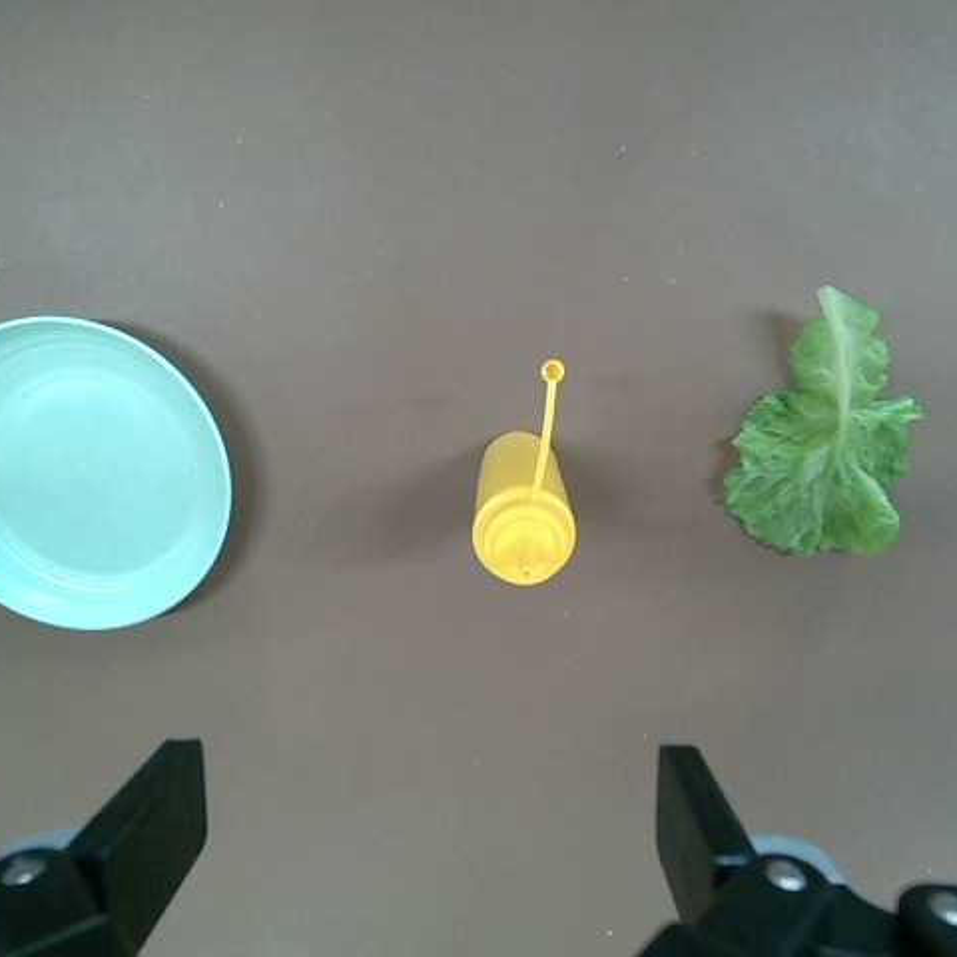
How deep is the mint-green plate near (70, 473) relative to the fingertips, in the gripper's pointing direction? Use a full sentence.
Only counting the approach direction, the mint-green plate near (70, 473) is forward of the fingertip plane by 33.4 cm.
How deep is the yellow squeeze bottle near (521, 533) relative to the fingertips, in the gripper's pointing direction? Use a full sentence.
Only counting the approach direction, the yellow squeeze bottle near (521, 533) is forward of the fingertip plane by 18.2 cm.
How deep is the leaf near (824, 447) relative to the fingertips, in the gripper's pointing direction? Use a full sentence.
Only counting the approach direction, the leaf near (824, 447) is forward of the fingertip plane by 30.6 cm.
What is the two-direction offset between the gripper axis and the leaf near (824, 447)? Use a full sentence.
To line the gripper up with the leaf near (824, 447) in its own frame, it should move 21.6 cm right and 4.5 cm up.
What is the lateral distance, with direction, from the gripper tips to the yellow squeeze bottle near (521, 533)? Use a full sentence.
Lining my fingers up with the yellow squeeze bottle near (521, 533) takes a sideways move of 2.7 cm right.
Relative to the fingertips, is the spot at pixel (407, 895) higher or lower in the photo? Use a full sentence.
The spot at pixel (407, 895) is lower in the photo.
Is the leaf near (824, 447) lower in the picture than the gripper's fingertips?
No.
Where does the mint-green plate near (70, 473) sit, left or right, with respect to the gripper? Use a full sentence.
To reach the mint-green plate near (70, 473), the hand has to go left.
